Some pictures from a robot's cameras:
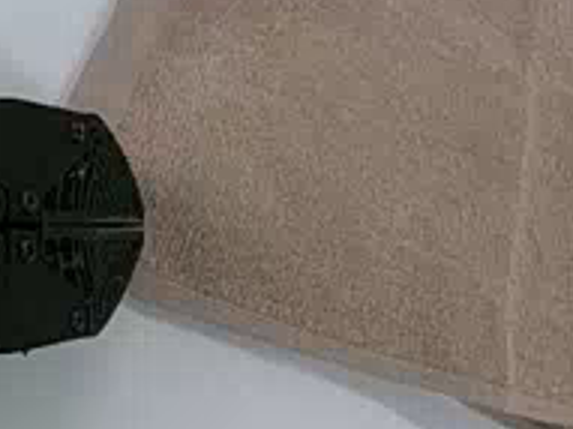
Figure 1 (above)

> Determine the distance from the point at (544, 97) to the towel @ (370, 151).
4.6in
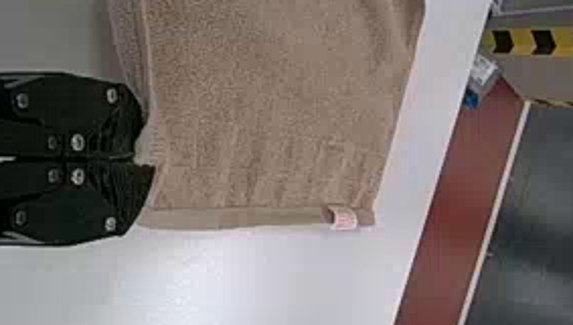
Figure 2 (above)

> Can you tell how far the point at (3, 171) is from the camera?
4.9in
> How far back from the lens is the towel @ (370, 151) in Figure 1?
10.6in
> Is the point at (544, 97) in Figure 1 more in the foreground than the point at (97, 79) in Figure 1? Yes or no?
no
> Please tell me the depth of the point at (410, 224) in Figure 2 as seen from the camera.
18.8in
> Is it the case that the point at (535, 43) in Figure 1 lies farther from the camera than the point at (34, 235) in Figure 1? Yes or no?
yes
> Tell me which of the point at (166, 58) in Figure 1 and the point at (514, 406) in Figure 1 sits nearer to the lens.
the point at (166, 58) in Figure 1
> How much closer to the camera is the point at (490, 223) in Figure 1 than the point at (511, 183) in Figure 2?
101.8in
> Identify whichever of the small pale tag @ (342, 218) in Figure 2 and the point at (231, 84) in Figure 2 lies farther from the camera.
the small pale tag @ (342, 218) in Figure 2
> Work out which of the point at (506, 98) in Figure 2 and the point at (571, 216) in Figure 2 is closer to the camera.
the point at (506, 98) in Figure 2
